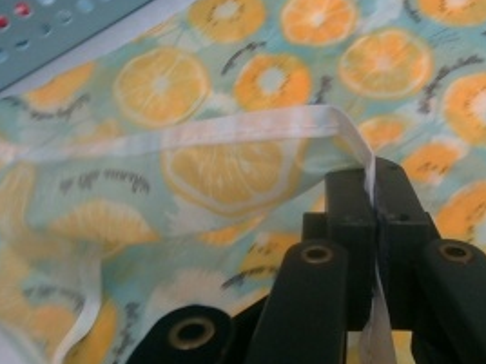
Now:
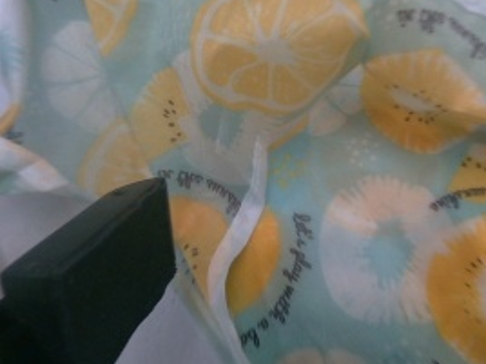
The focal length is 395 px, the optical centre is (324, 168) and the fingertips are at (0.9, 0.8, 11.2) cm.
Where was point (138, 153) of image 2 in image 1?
[10, 277]
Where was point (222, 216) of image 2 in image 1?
[70, 313]
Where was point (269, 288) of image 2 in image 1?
out of view
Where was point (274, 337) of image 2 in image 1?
out of view
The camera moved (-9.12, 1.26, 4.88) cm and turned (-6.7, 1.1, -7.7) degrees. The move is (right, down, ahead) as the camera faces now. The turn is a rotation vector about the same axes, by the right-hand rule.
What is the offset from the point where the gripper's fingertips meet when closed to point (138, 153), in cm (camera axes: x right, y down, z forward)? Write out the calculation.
Same point in image 1: (10, 277)
Lens distortion: small
Without the rotation = (10, 277) rotated by (6.7, -1.1, 7.7) degrees = (-5, 187)
Disparity in x = -5 - 138 = -143 px
Pixels from centre = -5 - 324 = -329 px
Depth = (focal length · move right - pixels from centre · move ahead) / disparity = (395 · (-9.12) - (-329) · 4.88) / (-143) = (-3602.4 - (-1605.52)) / (-143) = -1996.88 / (-143) = 14.0 cm
Right of the camera = (x - centre x) · depth / focal length = (138 - 324) · 14.0 / 395 = -6.6 cm
Down from the camera = (y - centre y) · depth / focal length = (153 - 168) · 14.0 / 395 = -0.5 cm
Offset = (right, down, depth) - fingertips = (-6.6, -0.5, 14.0) - (0.9, 0.8, 11.2) = (-7.5, -1.3, 2.8) cm
Between the fingers? no
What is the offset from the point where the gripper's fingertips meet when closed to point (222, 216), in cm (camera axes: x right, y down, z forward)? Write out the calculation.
Same point in image 1: (70, 313)
Lens distortion: small
Without the rotation = (70, 313) rotated by (6.7, -1.1, 7.7) degrees = (53, 229)
Disparity in x = 53 - 222 = -169 px
Pixels from centre = 53 - 324 = -271 px
Depth = (focal length · move right - pixels from centre · move ahead) / disparity = (395 · (-9.12) - (-271) · 4.88) / (-169) = (-3602.4 - (-1322.48)) / (-169) = -2279.92 / (-169) = 13.5 cm
Right of the camera = (x - centre x) · depth / focal length = (222 - 324) · 13.5 / 395 = -3.5 cm
Down from the camera = (y - centre y) · depth / focal length = (216 - 168) · 13.5 / 395 = 1.6 cm
Offset = (right, down, depth) - fingertips = (-3.5, 1.6, 13.5) - (0.9, 0.8, 11.2) = (-4.4, 0.8, 2.3) cm
Between the fingers? no
